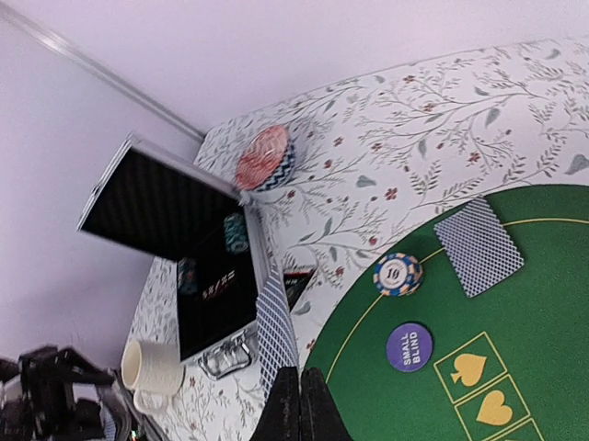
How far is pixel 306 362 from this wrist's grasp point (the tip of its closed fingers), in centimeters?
26.8

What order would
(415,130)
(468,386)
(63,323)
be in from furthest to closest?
1. (63,323)
2. (415,130)
3. (468,386)

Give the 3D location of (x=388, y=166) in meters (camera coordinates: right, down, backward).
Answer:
(0.116, -0.065, -0.377)

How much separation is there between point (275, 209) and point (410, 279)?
275mm

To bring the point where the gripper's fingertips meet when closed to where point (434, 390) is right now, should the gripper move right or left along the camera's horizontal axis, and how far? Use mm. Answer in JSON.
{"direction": "right", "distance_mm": 122}

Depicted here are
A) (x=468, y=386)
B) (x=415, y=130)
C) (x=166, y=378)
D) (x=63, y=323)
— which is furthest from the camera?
(x=63, y=323)

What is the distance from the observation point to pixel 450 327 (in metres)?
0.25

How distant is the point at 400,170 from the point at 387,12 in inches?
8.87

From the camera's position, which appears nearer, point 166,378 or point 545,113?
point 545,113

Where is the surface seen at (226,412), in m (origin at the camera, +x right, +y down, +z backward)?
(-0.098, 0.275, -0.380)

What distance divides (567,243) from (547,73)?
21.3 cm

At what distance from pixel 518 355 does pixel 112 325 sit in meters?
0.88

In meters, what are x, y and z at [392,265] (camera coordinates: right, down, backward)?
(0.089, 0.043, -0.278)

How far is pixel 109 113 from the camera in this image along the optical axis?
70.0cm

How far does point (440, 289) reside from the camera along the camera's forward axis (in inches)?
10.69

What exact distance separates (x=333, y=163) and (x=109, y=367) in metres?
0.81

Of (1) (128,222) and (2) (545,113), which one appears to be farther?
(1) (128,222)

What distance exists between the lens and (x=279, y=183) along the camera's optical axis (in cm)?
47.0

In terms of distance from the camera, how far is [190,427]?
0.41 metres

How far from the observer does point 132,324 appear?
0.70m

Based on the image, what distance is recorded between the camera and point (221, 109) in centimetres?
74.1

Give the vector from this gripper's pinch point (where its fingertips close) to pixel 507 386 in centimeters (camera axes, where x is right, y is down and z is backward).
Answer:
(17.2, 8.6, -9.8)

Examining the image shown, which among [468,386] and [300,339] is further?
[300,339]

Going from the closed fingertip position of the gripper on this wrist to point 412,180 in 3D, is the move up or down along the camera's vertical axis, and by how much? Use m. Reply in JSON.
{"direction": "up", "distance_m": 0.097}

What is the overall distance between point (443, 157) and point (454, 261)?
127 mm

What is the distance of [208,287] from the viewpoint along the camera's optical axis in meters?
0.50

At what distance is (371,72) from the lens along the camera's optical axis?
0.48 m
